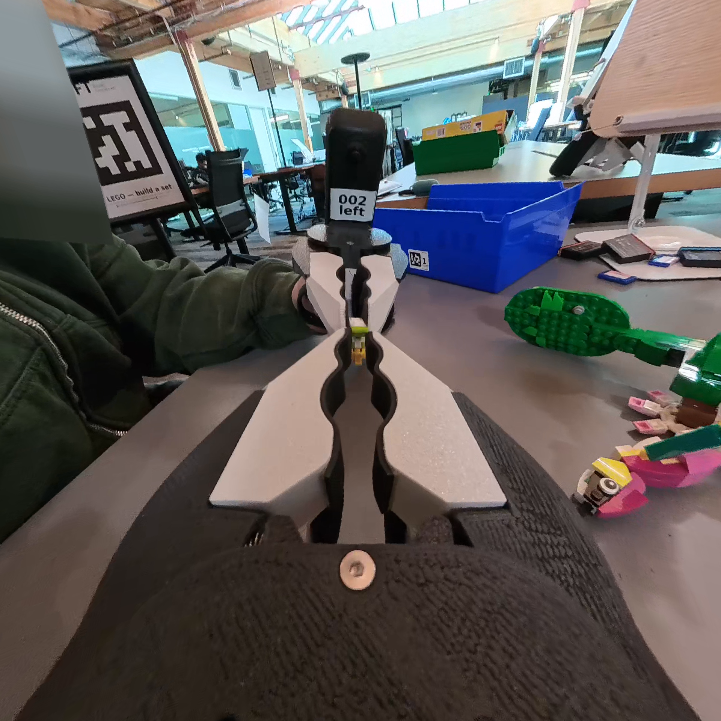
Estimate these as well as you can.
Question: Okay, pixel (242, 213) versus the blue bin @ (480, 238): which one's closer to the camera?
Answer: blue bin @ (480, 238)

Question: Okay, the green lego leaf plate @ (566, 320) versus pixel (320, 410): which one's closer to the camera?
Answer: pixel (320, 410)

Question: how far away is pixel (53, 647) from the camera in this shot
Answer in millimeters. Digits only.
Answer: 153

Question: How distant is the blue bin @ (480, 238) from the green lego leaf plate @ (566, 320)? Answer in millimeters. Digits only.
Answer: 168

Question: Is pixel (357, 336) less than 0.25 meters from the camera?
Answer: Yep

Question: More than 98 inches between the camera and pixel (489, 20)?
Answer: Yep

